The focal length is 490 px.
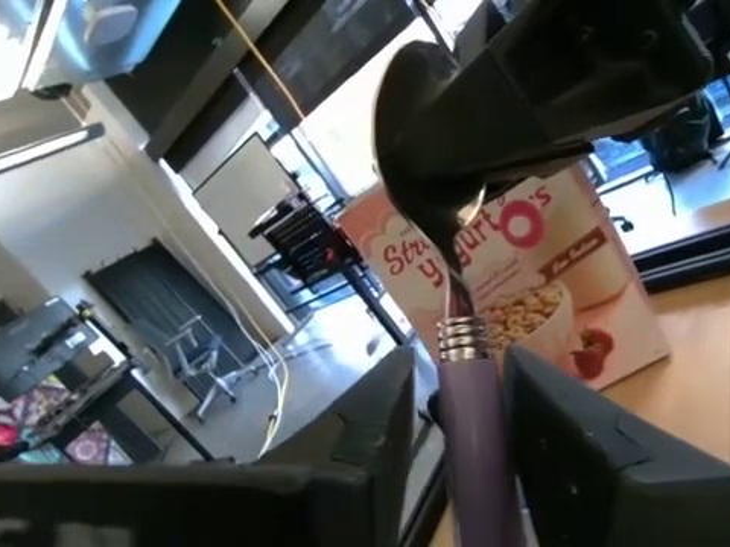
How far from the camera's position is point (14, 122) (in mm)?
4037

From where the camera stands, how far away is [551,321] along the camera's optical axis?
437mm

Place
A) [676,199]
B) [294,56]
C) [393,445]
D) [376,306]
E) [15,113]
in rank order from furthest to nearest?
1. [15,113]
2. [294,56]
3. [376,306]
4. [676,199]
5. [393,445]

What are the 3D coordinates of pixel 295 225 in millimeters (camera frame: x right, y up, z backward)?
(-328, 231, -2431)

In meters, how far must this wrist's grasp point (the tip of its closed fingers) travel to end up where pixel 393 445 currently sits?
0.040

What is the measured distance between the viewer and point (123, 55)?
12.577ft

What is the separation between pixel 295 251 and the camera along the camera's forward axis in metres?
2.527

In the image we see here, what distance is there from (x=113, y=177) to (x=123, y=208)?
0.308m

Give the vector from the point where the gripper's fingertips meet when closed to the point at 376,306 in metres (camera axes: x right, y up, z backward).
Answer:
(0.058, -0.184, -2.971)

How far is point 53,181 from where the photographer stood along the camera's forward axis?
4.518m

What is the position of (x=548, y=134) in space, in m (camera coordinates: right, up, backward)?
(0.047, 0.036, -0.122)

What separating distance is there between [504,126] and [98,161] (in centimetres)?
536.5

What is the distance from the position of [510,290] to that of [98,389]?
285.5 centimetres

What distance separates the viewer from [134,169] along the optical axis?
4681mm

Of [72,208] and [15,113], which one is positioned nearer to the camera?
[15,113]

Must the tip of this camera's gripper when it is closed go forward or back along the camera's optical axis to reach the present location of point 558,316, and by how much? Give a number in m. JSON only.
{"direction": "forward", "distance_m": 0.327}

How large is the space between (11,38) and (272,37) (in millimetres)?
1563

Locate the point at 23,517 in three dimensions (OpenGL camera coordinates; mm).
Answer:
(-25, -18, -39)

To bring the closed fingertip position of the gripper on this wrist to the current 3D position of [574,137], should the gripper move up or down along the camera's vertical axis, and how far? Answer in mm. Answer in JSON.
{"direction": "up", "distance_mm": 55}

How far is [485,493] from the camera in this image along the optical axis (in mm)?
89

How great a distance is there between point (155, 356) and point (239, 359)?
2.591 feet

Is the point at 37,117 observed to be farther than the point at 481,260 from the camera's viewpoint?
Yes

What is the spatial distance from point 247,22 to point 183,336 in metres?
2.819

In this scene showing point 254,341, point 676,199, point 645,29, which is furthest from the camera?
point 254,341

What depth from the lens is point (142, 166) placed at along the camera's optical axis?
4648 millimetres

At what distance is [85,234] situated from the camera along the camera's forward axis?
15.124ft

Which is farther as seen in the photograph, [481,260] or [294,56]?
[294,56]
